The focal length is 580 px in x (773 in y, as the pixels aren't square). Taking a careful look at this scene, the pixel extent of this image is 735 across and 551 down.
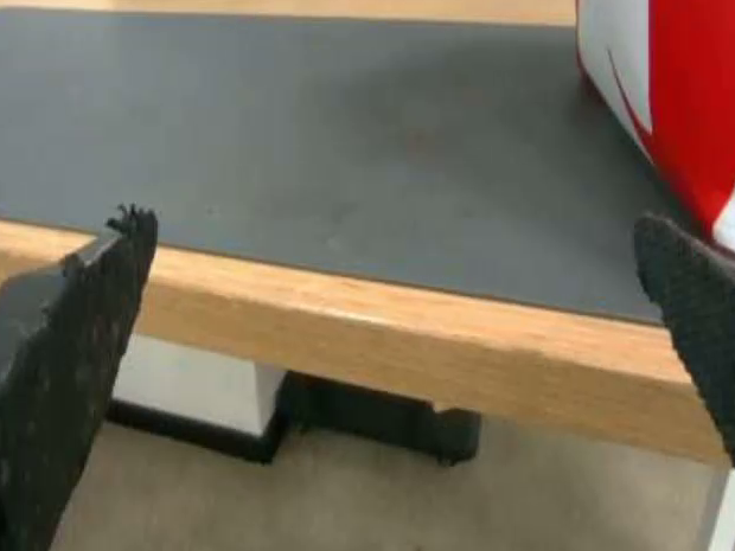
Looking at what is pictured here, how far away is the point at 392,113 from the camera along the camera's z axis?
16.55 inches

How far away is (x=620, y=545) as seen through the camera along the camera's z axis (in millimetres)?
1099

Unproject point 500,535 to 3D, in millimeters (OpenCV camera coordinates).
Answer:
(252, 368, 1126)

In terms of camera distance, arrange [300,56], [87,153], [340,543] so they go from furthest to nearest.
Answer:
[340,543]
[300,56]
[87,153]

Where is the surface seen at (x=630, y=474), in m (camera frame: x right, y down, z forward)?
(0.539, 0.306, 1.217)

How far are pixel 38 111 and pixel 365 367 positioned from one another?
1.054 feet

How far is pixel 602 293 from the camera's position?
26.6 cm

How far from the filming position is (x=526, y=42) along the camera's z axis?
54.6 centimetres

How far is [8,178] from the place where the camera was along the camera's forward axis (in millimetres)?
352

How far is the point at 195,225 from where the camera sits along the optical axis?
1.021ft

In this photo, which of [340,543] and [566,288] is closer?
[566,288]

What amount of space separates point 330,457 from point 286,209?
39.69 inches

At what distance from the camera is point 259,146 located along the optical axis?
15.08 inches

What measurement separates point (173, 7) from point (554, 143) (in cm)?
51.2

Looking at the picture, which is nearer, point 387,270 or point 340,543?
point 387,270

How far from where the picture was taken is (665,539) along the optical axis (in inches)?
43.50

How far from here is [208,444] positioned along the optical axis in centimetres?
129.4

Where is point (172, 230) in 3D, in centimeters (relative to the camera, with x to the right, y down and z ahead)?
(-10.5, -1.8, 30.7)

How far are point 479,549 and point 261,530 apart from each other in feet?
1.38

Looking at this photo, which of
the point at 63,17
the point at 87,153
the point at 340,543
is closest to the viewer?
the point at 87,153

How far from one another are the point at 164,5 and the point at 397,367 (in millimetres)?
582

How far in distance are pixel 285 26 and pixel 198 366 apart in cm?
79.3

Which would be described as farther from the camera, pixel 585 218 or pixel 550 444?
pixel 550 444
